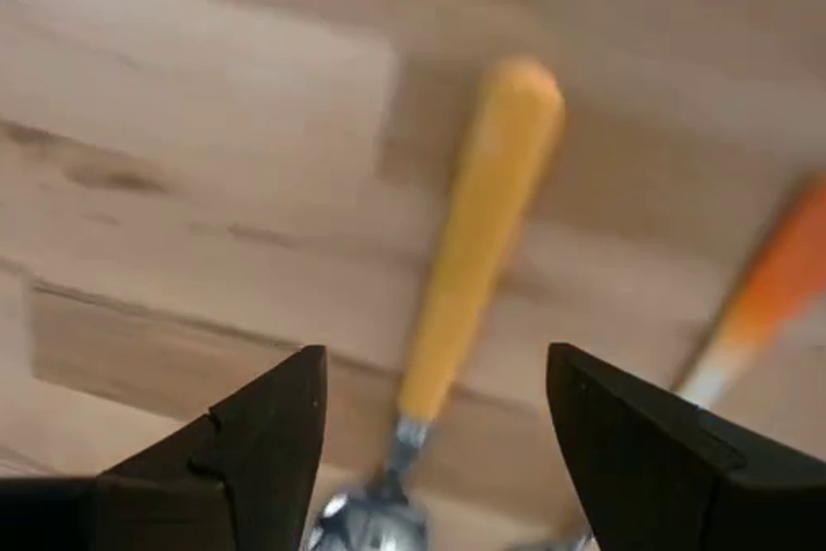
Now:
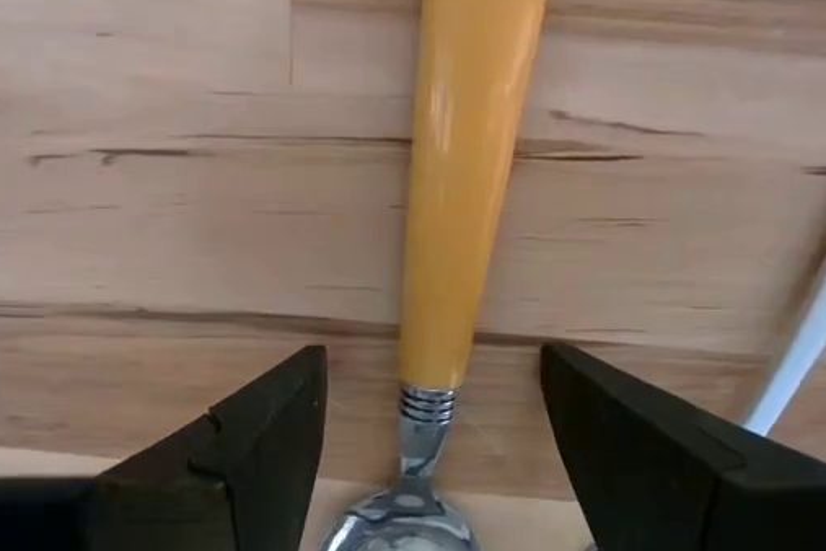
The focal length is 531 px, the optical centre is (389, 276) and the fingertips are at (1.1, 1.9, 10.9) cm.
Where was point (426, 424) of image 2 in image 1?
[407, 440]
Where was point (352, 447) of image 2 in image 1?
[350, 446]
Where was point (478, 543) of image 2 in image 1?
[428, 531]
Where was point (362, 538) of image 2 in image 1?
[349, 510]
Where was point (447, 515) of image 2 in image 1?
[409, 507]
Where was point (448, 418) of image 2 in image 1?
[424, 438]
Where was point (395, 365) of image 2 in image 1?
[393, 398]
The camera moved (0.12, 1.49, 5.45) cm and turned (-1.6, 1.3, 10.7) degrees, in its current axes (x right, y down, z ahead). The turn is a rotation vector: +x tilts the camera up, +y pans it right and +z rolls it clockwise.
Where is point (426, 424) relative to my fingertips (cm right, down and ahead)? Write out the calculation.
Same point in image 1: (407, 440)
Lens distortion: small
Corrected for the turn = (407, 440) rotated by (1.6, -1.3, -10.7) degrees = (423, 419)
Parallax in y = 419 − 424 = -5 px, too small to triangulate
Depth by eye ≈ 11.1 cm
Right of the camera = (x − centre x) × depth / focal length = (426 − 389) × 11.1 / 531 = 0.8 cm
Down from the camera = (y − centre y) × depth / focal length = (424 − 276) × 11.1 / 531 = 3.1 cm
Offset = (right, down, depth) − fingertips = (0.8, 3.1, 11.1) − (1.1, 1.9, 10.9) = (-0.3, 1.2, 0.2) cm
Between the fingers? maybe
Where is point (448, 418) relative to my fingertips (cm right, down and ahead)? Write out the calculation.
Same point in image 1: (424, 438)
Lens distortion: small
Corrected for the turn = (424, 438) rotated by (1.6, -1.3, -10.7) degrees = (440, 414)
Parallax in x = 440 − 448 = -8 px, too small to triangulate
Depth by eye ≈ 11.2 cm
Right of the camera = (x − centre x) × depth / focal length = (448 − 389) × 11.2 / 531 = 1.2 cm
Down from the camera = (y − centre y) × depth / focal length = (418 − 276) × 11.2 / 531 = 3.0 cm
Offset = (right, down, depth) − fingertips = (1.2, 3.0, 11.2) − (1.1, 1.9, 10.9) = (0.1, 1.1, 0.3) cm
Between the fingers? maybe
